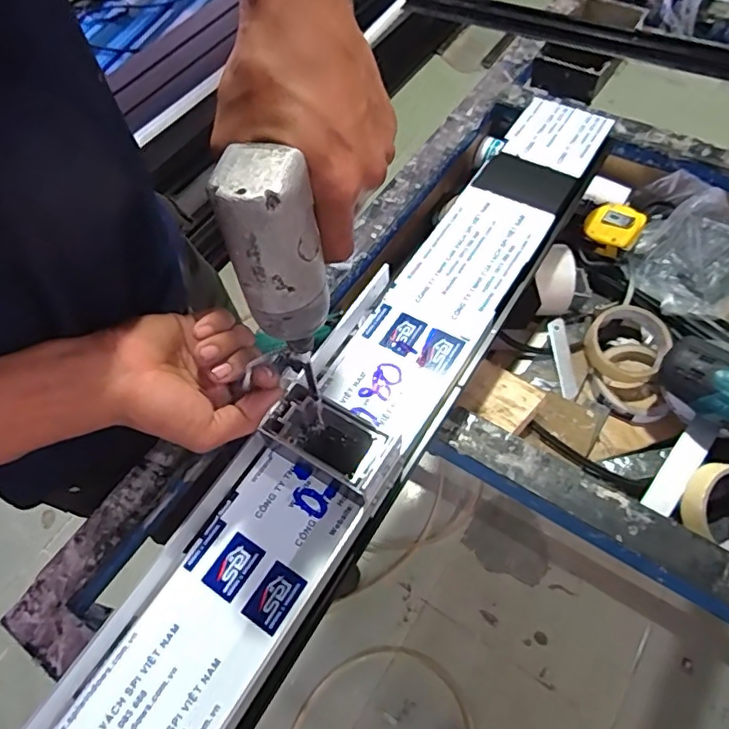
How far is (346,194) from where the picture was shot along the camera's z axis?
0.279m

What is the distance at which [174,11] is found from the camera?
2247 millimetres

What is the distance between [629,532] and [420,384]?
0.701 feet

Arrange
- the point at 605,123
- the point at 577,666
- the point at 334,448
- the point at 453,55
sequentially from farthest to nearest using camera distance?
the point at 453,55 → the point at 577,666 → the point at 605,123 → the point at 334,448

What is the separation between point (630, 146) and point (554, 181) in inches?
7.51

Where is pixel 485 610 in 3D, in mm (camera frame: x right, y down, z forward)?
(251, 510, 1160)

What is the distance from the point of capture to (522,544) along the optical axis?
1225mm

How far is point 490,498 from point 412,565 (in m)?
0.236

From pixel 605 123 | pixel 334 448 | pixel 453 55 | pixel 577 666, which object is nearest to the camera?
pixel 334 448

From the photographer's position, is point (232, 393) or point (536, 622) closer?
point (232, 393)

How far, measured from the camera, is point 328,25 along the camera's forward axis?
26.7 centimetres

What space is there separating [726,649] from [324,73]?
1314 millimetres

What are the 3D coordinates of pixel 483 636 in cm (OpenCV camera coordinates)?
(24.2, 55.2, 113.6)

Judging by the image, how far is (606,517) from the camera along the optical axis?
47.6 cm

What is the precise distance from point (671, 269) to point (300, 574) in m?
0.571

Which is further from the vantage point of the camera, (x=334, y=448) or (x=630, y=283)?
(x=630, y=283)

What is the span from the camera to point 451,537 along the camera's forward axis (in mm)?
1233

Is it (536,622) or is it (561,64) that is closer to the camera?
(561,64)

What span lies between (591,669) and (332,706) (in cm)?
51.4

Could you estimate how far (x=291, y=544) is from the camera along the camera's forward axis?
0.428 m

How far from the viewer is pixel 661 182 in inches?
28.77

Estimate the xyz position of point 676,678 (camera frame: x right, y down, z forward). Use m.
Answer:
(0.601, 0.606, 1.085)

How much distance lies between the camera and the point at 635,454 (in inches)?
22.78
